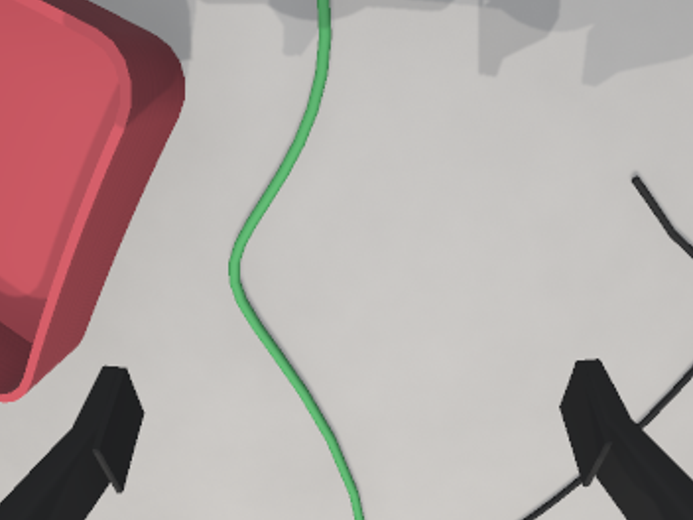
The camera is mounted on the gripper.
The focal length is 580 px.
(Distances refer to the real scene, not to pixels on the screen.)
**Question:** Length of the straight line joining pixel (x=575, y=156) and pixel (x=526, y=69)?
**Answer:** My estimate is 1.5 in.

**Question:** How far from pixel (x=479, y=452) is pixel (x=184, y=463)?
**Answer:** Around 6.0 in, point to point.

**Question:** How far away does pixel (x=526, y=69) sit from the point where this was shot?
**Answer:** Somewhere near 8.3 in.

**Question:** camera to pixel (x=361, y=197) distance pls
**Answer:** Pixel (x=361, y=197) sits about 9.2 in away.

**Question:** As seen in the photo, which lies farther from the camera: pixel (x=184, y=463) or pixel (x=337, y=103)?
**Answer:** Pixel (x=184, y=463) is the more distant one.

**Question:** I'd like the distance from the camera to pixel (x=479, y=452).
**Answer:** Its depth is about 10.3 in.

